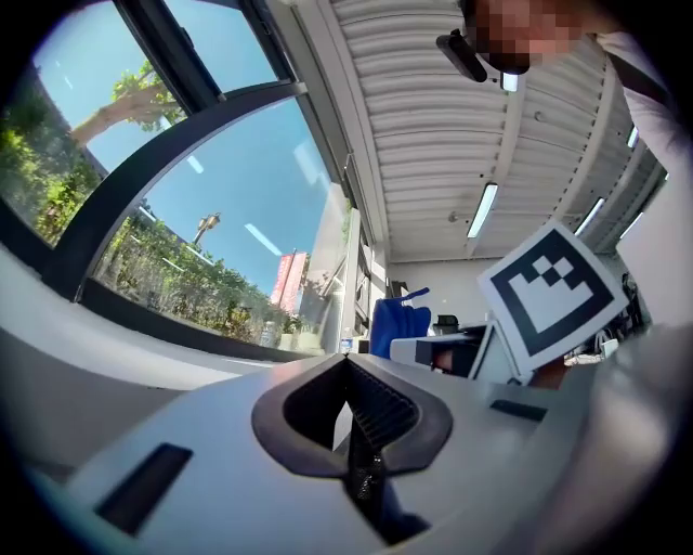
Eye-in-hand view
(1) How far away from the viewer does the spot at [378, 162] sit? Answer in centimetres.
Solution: Somewhere near 210.1 cm.
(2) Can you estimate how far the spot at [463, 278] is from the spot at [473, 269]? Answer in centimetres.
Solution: Somewhere around 37.8 cm.
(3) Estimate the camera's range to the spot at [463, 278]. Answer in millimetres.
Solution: Estimated at 3346 mm.
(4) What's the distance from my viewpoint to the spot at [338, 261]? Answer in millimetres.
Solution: Roughly 1828 mm.
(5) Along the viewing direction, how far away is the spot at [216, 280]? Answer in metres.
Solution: Approximately 0.540 m.
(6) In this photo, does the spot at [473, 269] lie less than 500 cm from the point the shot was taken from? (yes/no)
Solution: yes
